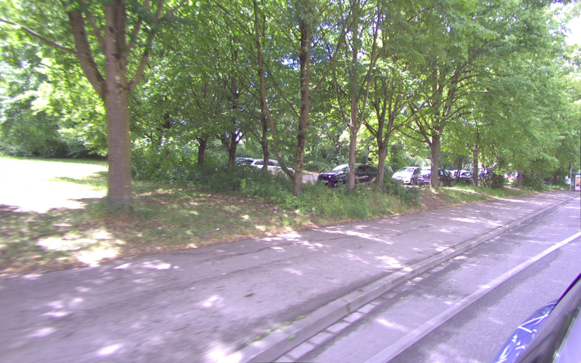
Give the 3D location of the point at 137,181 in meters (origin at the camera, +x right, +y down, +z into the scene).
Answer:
(-6.38, 0.16, 12.84)

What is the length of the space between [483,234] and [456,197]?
28.7 feet

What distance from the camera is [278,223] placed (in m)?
7.26

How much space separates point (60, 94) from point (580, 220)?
18142 mm

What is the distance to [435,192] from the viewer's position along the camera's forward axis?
16.1 metres

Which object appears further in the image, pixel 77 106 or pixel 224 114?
pixel 224 114

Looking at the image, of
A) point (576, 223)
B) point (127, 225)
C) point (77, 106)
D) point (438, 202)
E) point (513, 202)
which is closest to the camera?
point (127, 225)

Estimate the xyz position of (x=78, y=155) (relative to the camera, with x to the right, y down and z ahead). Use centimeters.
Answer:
(-2095, -215, 3028)

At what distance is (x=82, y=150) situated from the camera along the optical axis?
2981 cm

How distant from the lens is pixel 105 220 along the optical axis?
572cm

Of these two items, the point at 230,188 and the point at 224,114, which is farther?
the point at 224,114

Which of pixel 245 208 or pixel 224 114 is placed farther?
pixel 224 114

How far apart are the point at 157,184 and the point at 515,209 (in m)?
15.6

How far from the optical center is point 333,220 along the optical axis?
830cm

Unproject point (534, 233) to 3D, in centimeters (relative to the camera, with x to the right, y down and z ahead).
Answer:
(692, 150, 837)

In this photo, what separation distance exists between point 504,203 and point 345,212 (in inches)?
479

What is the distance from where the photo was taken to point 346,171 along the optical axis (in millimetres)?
11507

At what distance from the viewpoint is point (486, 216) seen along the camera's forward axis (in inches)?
435

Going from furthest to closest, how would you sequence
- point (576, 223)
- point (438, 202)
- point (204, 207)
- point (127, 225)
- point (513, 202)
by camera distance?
1. point (513, 202)
2. point (438, 202)
3. point (576, 223)
4. point (204, 207)
5. point (127, 225)

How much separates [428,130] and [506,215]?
9.61 metres

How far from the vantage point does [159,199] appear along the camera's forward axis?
8.47 metres

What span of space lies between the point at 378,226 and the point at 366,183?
374cm

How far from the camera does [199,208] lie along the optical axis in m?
7.65
